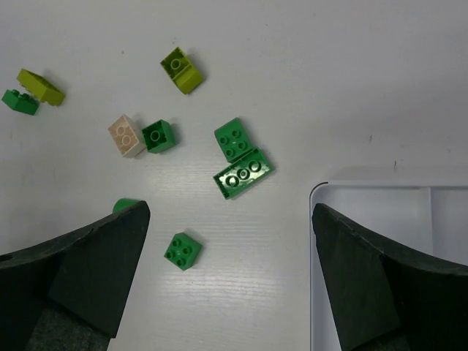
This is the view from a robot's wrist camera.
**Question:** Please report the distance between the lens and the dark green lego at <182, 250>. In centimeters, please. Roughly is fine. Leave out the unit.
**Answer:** 33

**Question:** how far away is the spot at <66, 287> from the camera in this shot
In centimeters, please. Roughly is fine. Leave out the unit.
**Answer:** 8

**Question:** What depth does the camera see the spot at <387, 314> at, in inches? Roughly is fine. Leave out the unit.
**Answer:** 3

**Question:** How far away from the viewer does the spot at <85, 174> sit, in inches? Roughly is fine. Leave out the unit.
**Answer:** 16

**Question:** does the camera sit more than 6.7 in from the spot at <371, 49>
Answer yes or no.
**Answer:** Yes.

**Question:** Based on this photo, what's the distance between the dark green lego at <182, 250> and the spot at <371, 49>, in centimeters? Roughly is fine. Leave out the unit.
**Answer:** 31

